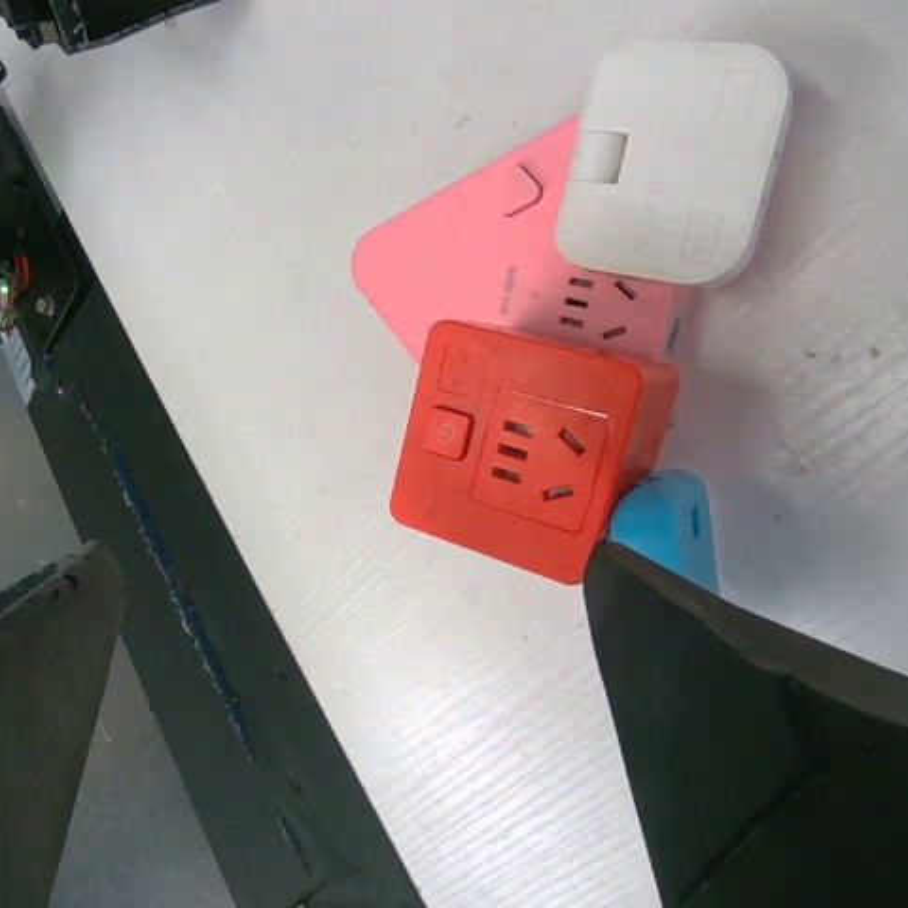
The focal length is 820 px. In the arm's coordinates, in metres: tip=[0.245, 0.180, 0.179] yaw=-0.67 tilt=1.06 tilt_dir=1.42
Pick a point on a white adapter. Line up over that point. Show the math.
White adapter: pixel (687, 112)
Where the gripper would land: (562, 526)
Offset right in the picture ≈ 0.017 m
Offset up in the picture ≈ 0.113 m
Picture right, in the arm's axes = (cos(yaw), sin(yaw)) = (cos(-0.67), sin(-0.67)) = (0.784, -0.621)
Picture up, in the arm's axes = (-sin(yaw), cos(yaw)) = (0.621, 0.784)
Move = offset right · picture right + offset up · picture up = 0.017 · (0.784, -0.621) + 0.113 · (0.621, 0.784) = (0.084, 0.078) m
Target = tip + move = (0.245, 0.180) + (0.084, 0.078) = (0.329, 0.258) m
Distance to move = √(0.084² + 0.078²) = 0.115 m
Lined up already (within 0.02 m)? 0.115 ≥ 0.02, so no
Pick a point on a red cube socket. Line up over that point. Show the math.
Red cube socket: pixel (541, 415)
Where the gripper would land: (562, 526)
Offset right in the picture ≈ -0.005 m
Offset up in the picture ≈ 0.028 m
Picture right, in the arm's axes = (cos(yaw), sin(yaw)) = (cos(-0.67), sin(-0.67)) = (0.784, -0.621)
Picture up, in the arm's axes = (-sin(yaw), cos(yaw)) = (0.621, 0.784)
Move = offset right · picture right + offset up · picture up = -0.005 · (0.784, -0.621) + 0.028 · (0.621, 0.784) = (0.013, 0.025) m
Target = tip + move = (0.245, 0.180) + (0.013, 0.025) = (0.258, 0.205) m
Distance to move = √(0.013² + 0.025²) = 0.028 m
Lined up already (within 0.02 m)? 0.028 ≥ 0.02, so no
